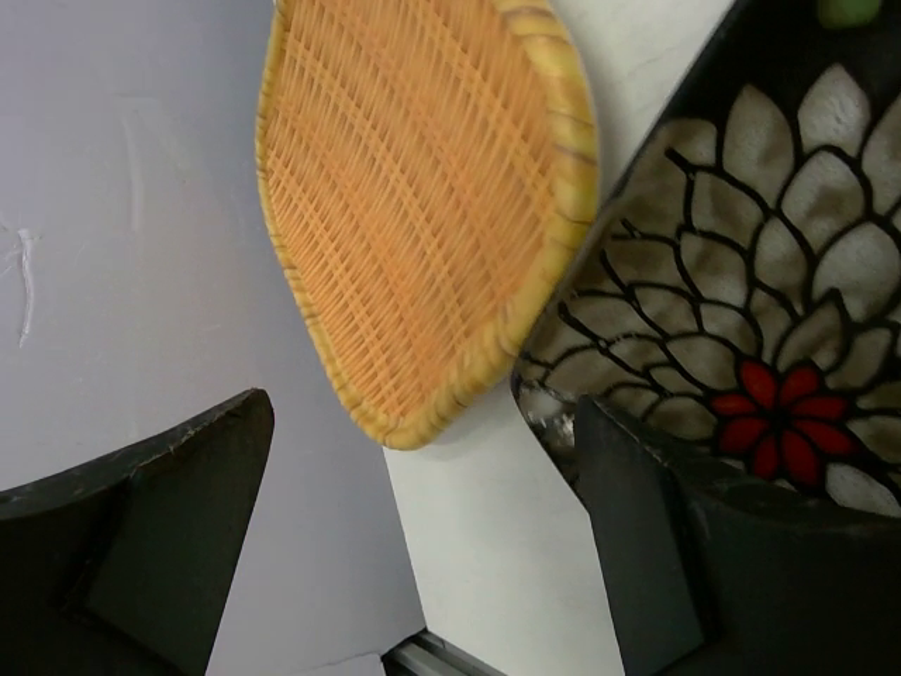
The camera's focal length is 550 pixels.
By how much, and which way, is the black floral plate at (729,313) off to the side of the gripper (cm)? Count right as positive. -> +6.7
